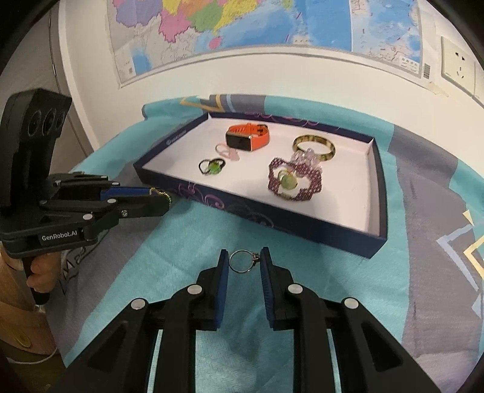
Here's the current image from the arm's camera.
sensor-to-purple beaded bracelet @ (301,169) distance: 0.197 metres
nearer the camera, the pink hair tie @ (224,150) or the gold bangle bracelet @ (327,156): the gold bangle bracelet
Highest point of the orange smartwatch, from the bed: 0.025 metres
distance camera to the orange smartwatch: 0.234 metres
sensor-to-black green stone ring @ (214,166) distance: 0.220 metres
